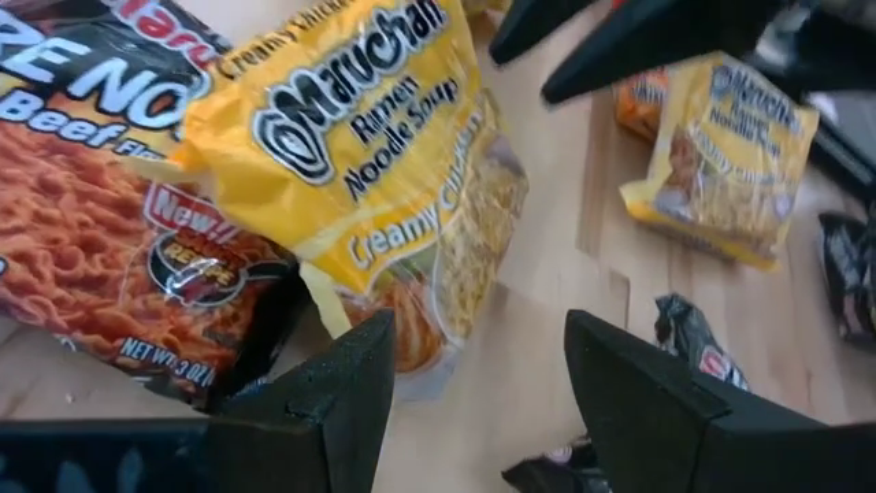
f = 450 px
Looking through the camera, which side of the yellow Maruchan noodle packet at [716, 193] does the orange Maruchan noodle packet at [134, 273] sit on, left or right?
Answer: left
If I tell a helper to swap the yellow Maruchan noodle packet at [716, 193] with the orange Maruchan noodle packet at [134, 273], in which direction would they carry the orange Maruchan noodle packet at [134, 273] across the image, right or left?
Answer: right
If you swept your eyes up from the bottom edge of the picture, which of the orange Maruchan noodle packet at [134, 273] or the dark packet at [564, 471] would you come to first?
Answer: the dark packet
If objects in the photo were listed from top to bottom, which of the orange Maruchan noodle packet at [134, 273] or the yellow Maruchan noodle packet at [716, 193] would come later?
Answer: the orange Maruchan noodle packet
